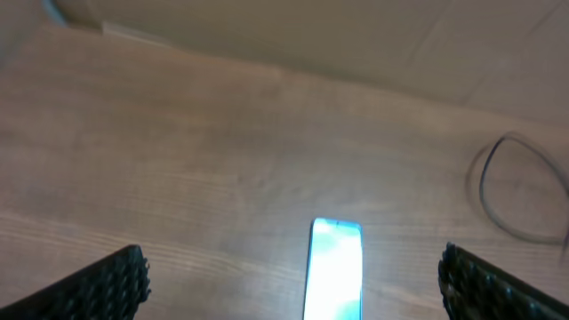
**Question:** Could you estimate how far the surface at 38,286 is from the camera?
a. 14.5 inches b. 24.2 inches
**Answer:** a

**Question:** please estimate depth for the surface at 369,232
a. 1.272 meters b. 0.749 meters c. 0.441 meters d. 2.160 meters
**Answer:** c

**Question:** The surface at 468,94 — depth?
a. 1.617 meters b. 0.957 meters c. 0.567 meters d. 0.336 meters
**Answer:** c

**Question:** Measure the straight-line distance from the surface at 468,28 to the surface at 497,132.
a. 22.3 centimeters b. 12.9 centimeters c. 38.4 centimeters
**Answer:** a

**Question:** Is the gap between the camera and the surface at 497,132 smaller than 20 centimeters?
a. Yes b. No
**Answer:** b

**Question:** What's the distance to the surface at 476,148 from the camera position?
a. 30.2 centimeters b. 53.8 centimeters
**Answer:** b

